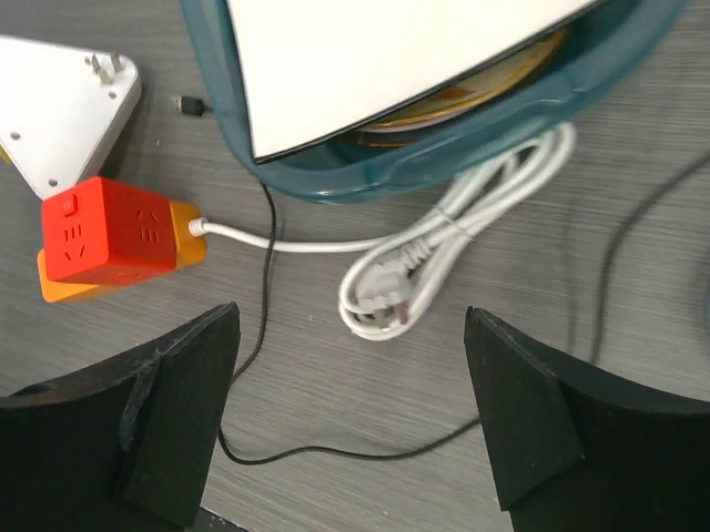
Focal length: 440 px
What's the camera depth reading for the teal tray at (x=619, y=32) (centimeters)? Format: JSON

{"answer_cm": 18.1}

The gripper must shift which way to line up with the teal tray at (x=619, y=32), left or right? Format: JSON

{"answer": "right"}

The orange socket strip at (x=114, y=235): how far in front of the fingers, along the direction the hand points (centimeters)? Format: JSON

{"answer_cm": 10.9}

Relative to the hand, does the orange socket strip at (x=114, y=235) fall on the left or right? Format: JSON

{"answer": "left"}

